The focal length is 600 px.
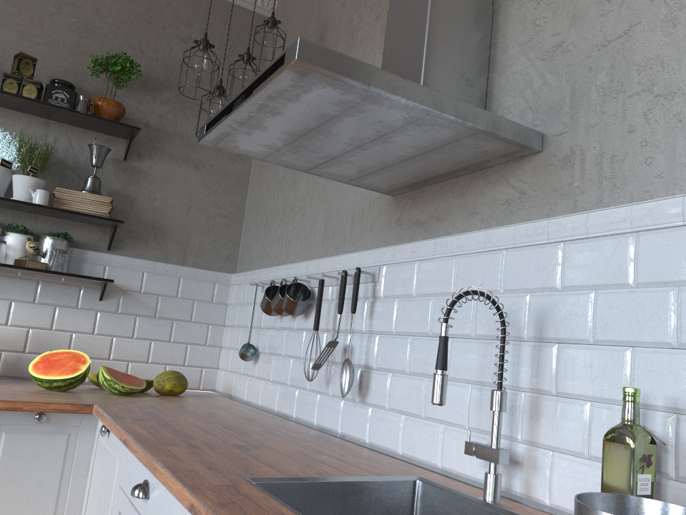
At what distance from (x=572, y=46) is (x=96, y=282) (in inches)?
99.5

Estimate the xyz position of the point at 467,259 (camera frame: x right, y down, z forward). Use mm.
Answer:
(351, 6, 1686)

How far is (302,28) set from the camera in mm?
3303

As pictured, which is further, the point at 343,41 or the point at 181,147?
the point at 181,147

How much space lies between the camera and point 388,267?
6.70 ft

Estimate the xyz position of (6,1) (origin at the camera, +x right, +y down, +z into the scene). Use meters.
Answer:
(-1.68, -1.28, 3.08)

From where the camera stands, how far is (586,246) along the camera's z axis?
52.4 inches

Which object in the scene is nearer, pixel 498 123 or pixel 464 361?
pixel 498 123

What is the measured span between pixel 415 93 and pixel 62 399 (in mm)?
1827

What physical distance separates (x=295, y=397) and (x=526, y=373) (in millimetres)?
1277

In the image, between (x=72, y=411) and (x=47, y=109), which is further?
(x=47, y=109)

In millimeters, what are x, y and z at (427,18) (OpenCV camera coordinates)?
(244, -685, 1714)

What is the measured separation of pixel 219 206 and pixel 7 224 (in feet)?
3.48

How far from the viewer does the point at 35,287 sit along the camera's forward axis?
2996 millimetres

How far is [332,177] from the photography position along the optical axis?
6.64 feet

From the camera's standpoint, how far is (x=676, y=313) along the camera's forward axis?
44.3 inches

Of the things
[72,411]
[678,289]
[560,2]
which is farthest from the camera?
[72,411]

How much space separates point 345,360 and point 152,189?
71.9 inches

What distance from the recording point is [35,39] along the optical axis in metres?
3.13

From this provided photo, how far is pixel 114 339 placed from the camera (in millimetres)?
3154

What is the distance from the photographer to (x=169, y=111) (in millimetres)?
3426

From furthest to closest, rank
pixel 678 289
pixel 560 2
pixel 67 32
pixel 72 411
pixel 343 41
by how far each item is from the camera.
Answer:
pixel 67 32
pixel 343 41
pixel 72 411
pixel 560 2
pixel 678 289

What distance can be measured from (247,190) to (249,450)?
86.2 inches
